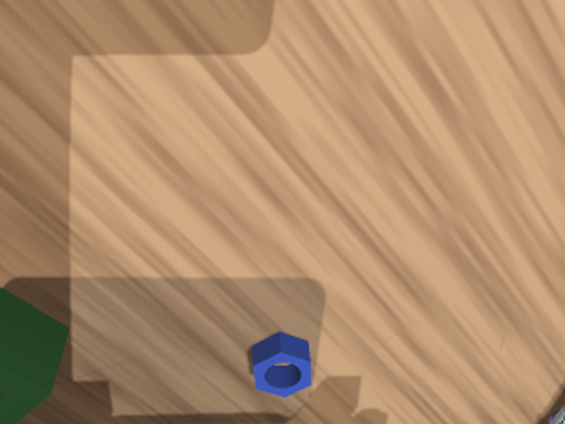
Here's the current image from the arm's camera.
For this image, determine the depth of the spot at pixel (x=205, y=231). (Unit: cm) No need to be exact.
14
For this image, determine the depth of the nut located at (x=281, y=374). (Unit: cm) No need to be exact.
16
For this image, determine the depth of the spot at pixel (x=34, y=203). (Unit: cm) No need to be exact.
14
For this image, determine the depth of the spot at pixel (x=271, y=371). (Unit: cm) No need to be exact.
16
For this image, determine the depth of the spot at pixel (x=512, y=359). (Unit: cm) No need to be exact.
17
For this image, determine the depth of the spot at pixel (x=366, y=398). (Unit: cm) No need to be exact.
17
